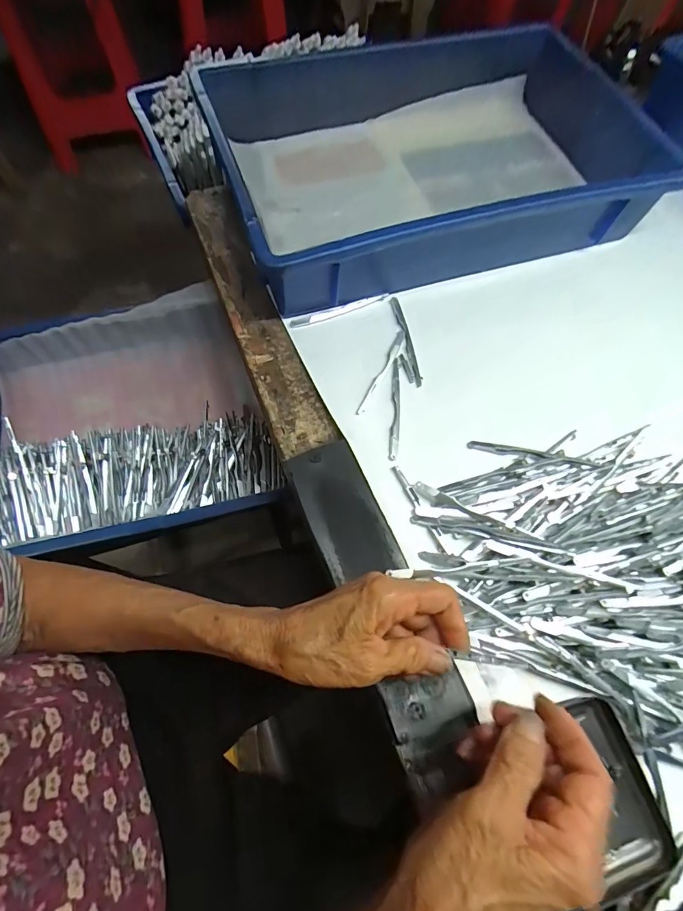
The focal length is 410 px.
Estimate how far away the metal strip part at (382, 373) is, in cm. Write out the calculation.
Edges: (403, 334), (358, 416)
Physical size ~ 8.5 cm
Size in pixels = sqrt((403 - 358)**2 + (416 - 334)**2) = 94 px
Distance = focal length * physical size / size in pixels = 410 * 8.5 / 94 = 37.1 cm
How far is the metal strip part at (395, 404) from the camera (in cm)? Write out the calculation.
Edges: (397, 358), (393, 462)
Physical size ~ 9.1 cm
Size in pixels = sqrt((397 - 393)**2 + (462 - 358)**2) = 104 px
Distance = focal length * physical size / size in pixels = 410 * 9.1 / 104 = 35.9 cm
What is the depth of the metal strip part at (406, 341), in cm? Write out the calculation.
Edges: (393, 297), (420, 387)
Physical size ~ 8.8 cm
Size in pixels = sqrt((420 - 393)**2 + (387 - 297)**2) = 94 px
Distance = focal length * physical size / size in pixels = 410 * 8.8 / 94 = 38.4 cm
